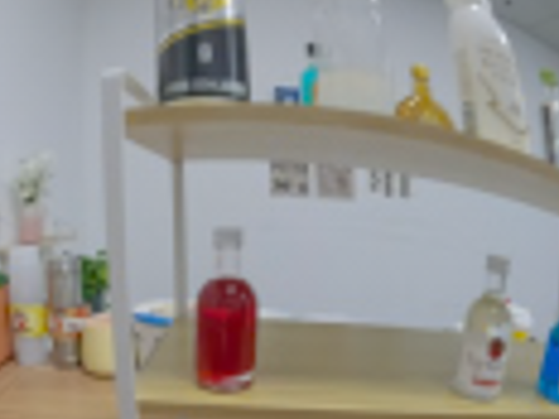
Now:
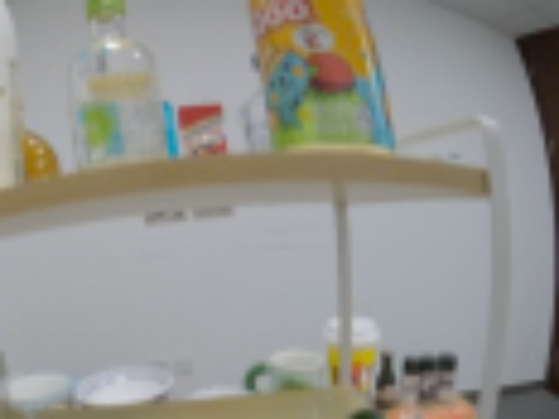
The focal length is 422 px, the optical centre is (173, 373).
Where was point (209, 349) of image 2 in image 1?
hidden
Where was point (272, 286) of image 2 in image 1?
[380, 272]
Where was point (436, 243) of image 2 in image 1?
[525, 257]
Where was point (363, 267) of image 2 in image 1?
[462, 268]
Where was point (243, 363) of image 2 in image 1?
hidden
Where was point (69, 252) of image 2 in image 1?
[191, 210]
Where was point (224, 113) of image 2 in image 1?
hidden
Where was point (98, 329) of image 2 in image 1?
hidden
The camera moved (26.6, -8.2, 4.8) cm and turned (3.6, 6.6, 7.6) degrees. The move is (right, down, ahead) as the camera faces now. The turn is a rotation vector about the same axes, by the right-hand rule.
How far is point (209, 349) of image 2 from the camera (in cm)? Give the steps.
In image 1: hidden, so can't triangulate
Estimated depth ≈ 209.4 cm
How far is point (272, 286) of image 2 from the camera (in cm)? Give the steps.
In image 1: (380, 272)
Lens distortion: too large to triangulate
Estimated depth ≈ 197.3 cm
